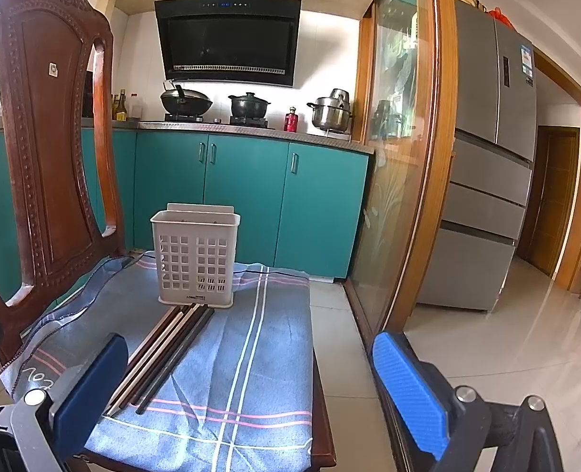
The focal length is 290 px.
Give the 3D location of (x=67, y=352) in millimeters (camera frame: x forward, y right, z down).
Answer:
(281, -292, 154)

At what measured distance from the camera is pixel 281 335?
42.4 cm

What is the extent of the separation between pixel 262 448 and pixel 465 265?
1592mm

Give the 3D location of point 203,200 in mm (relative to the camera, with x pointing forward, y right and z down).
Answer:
(1501, -459, -194)

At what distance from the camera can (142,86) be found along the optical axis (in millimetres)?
1713

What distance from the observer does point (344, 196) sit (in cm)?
151.9

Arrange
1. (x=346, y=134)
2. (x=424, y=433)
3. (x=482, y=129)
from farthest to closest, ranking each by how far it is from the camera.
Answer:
(x=346, y=134)
(x=482, y=129)
(x=424, y=433)

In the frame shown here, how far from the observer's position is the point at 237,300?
51.2 cm

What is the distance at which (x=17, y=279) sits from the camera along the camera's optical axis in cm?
66.2

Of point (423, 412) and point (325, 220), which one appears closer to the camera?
point (423, 412)

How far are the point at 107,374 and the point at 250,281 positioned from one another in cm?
50.1

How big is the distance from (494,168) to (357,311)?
1.102 metres

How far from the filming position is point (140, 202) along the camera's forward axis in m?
1.483

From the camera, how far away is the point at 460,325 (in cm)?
141.0

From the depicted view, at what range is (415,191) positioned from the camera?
0.937 metres

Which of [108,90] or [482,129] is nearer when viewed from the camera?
[108,90]

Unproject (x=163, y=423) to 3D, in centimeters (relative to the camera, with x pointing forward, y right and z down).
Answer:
(23.9, -12.7, 19.7)

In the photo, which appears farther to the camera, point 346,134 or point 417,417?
point 346,134

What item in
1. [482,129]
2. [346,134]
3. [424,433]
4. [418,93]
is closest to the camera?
[424,433]

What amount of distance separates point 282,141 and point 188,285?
1.120 m

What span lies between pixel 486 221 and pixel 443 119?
2.606ft

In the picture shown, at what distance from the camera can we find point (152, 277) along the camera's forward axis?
534mm

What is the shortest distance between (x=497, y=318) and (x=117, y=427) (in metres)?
2.086
